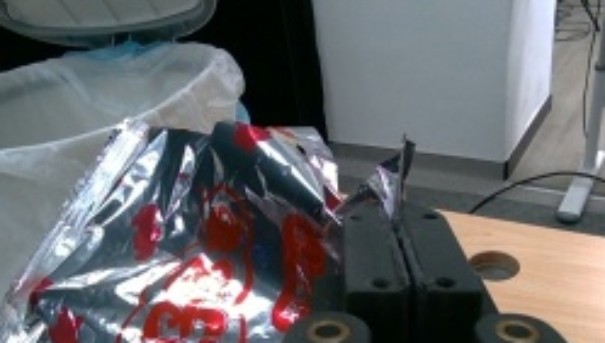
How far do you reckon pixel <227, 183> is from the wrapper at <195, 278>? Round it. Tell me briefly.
Straight line: 3 centimetres.
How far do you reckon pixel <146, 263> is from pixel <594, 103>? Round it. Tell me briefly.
Straight line: 187 centimetres.
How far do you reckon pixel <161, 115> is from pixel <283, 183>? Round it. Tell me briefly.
Straight line: 16 centimetres.
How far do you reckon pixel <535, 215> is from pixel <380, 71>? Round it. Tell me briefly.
Straight line: 75 centimetres.
